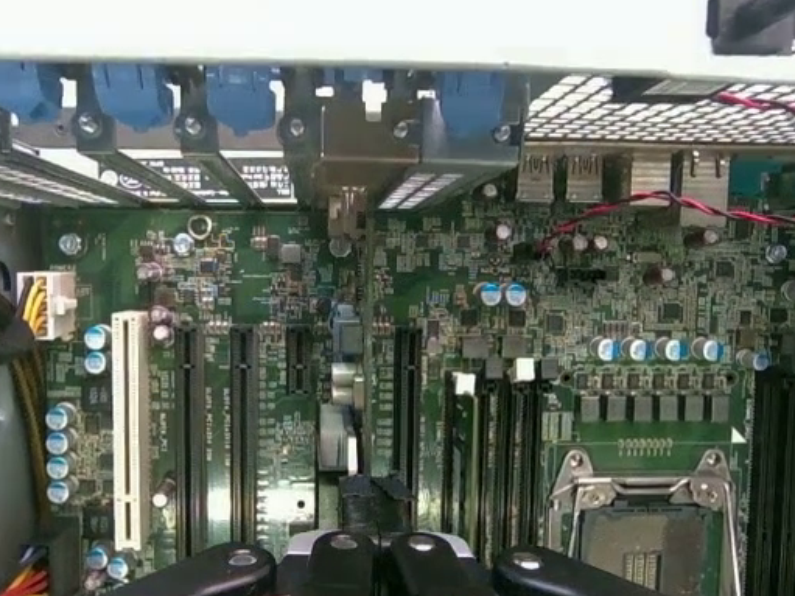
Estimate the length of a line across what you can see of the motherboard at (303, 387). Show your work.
True size: about 27.3 cm
Edges: (49, 375), (753, 409)
Apparent size = sqrt((753 - 49)^2 + (409 - 375)^2) = 705 px
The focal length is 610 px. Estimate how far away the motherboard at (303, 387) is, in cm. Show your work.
Depth = focal length * true size / apparent size = 610 * 27.3 / 705 = 23.6 cm
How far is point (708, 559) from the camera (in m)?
0.242
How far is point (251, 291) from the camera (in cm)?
23.1
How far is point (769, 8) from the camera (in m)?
0.080
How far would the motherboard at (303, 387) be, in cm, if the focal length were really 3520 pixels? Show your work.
Depth = focal length * true size / apparent size = 3520 * 27.3 / 705 = 136.3 cm
